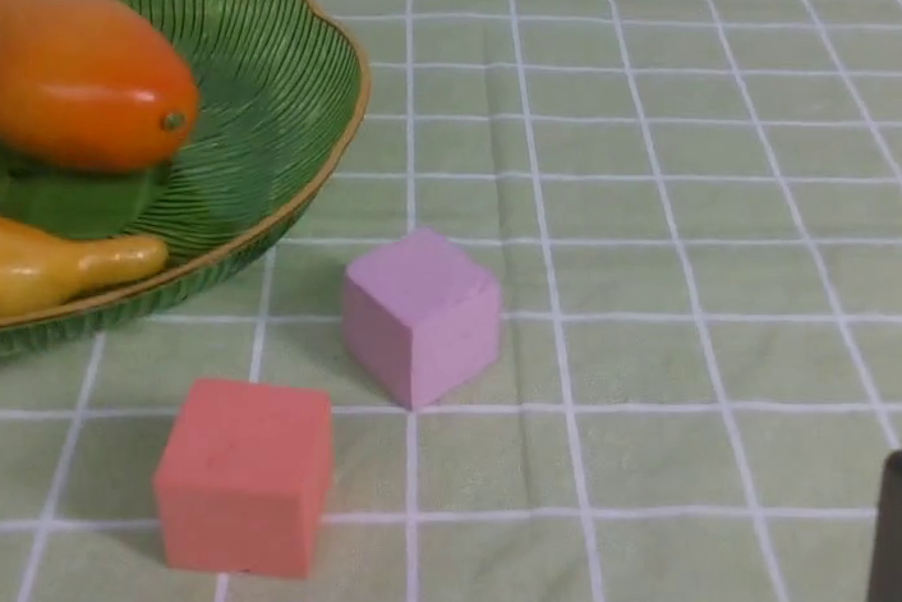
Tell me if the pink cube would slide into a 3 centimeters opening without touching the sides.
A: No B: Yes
A: No
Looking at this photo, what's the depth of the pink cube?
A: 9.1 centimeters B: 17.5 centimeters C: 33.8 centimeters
C: 33.8 centimeters
